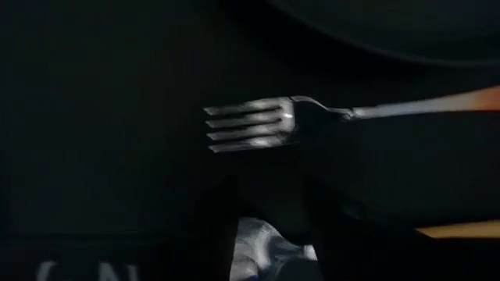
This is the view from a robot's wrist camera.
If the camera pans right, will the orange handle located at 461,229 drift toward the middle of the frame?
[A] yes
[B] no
A
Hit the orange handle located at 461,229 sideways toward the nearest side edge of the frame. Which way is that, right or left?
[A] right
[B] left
A
